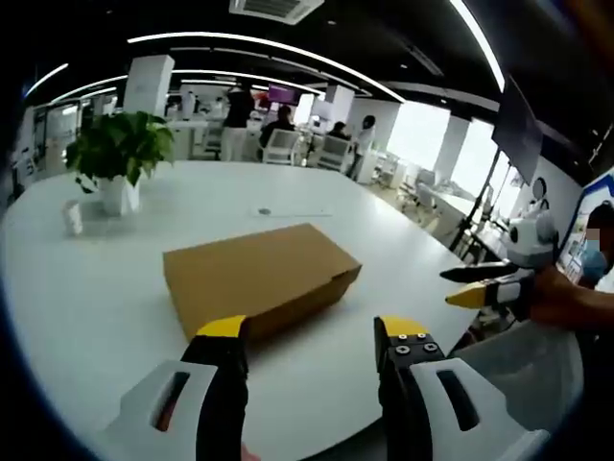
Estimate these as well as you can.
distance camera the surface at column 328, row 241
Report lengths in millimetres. 389 mm
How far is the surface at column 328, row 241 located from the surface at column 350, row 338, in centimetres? 18.6 cm
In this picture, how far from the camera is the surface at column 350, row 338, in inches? 12.3 in
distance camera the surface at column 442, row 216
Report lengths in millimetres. 2271 mm
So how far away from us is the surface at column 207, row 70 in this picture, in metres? 3.956 m
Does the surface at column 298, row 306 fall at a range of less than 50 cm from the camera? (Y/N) Y
